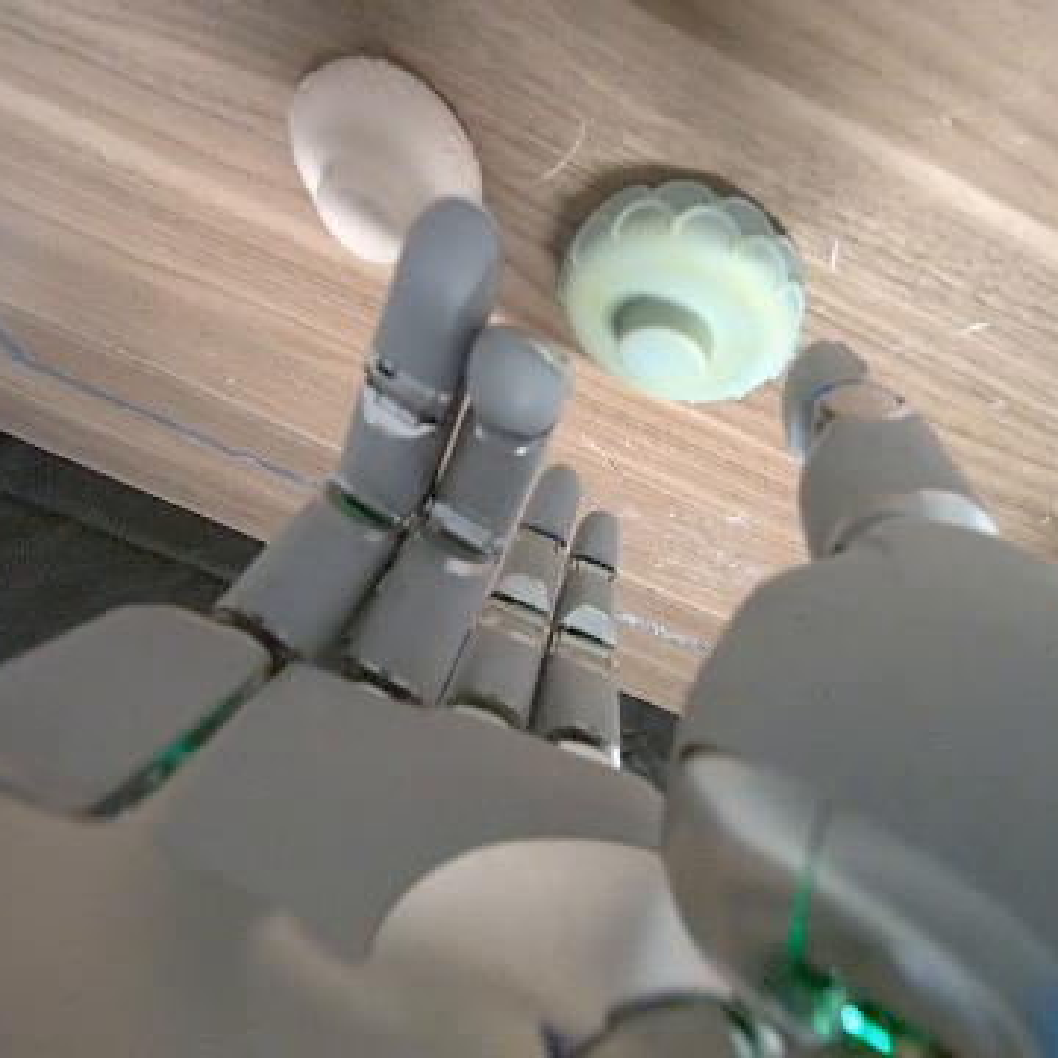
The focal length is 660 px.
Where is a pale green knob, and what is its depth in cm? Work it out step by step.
Location: (683, 289)
Edges: (563, 261), (802, 321)
Size in pixels = sqrt((802 - 563)^2 + (321 - 261)^2) = 246 px
Actual size ≈ 6.1 cm
Depth = focal length * actual size / size in pixels = 660 * 6.1 / 246 = 16.4 cm
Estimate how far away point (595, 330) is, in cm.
17.9
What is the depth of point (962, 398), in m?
0.184
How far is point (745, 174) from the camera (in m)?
0.149
